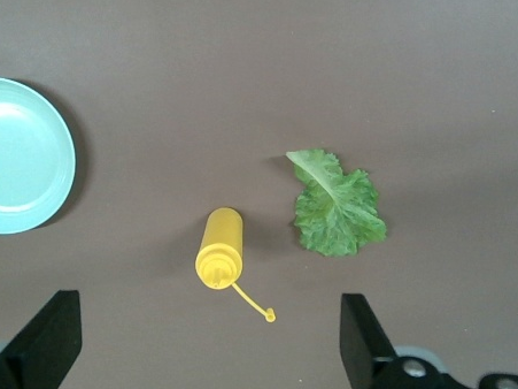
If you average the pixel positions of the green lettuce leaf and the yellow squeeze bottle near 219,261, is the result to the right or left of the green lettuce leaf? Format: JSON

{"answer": "left"}

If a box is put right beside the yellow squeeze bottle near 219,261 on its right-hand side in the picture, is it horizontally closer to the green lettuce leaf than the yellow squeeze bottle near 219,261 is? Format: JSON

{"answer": "yes"}

